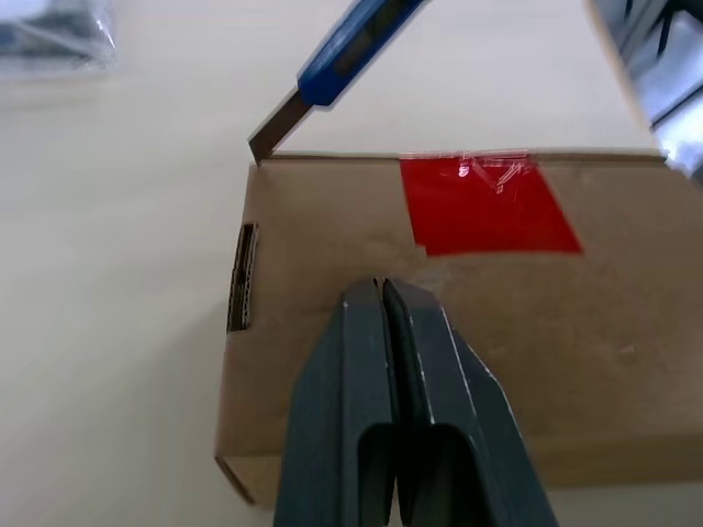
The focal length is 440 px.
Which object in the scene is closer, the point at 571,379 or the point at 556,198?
the point at 571,379

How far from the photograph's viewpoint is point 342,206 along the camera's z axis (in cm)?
12.6

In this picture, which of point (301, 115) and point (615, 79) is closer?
point (301, 115)

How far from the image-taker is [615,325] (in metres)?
0.102

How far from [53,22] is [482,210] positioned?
12.34 inches

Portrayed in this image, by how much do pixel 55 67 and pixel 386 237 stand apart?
25.7 cm

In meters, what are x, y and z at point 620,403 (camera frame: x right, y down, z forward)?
(0.057, 0.029, 0.091)

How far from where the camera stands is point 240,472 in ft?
0.291

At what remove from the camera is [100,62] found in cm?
26.1

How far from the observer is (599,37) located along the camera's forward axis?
0.307 m

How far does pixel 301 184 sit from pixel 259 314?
1.86 inches

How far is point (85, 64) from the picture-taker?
259 mm

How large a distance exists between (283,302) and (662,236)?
10.7 centimetres

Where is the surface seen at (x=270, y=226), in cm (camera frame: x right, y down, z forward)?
(-2.2, -1.1, 12.0)

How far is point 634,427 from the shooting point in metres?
0.088

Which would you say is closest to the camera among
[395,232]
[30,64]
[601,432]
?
[601,432]

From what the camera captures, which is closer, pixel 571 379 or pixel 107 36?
pixel 571 379

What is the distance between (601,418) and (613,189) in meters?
0.076

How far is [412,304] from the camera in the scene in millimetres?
81

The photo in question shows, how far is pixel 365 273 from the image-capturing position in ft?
0.358

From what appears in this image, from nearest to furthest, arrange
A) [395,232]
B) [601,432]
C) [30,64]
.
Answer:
[601,432] → [395,232] → [30,64]

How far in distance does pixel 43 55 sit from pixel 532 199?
0.299m

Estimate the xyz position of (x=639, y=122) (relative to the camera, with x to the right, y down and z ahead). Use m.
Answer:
(0.168, -0.084, 0.248)
